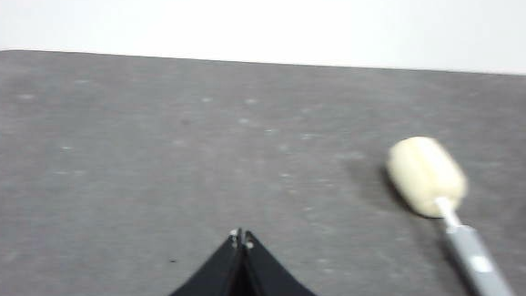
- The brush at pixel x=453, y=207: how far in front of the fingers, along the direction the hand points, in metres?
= 0.222
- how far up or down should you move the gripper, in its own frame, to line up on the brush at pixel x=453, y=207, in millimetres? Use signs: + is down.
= 98
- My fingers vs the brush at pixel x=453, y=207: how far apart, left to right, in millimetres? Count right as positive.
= 191
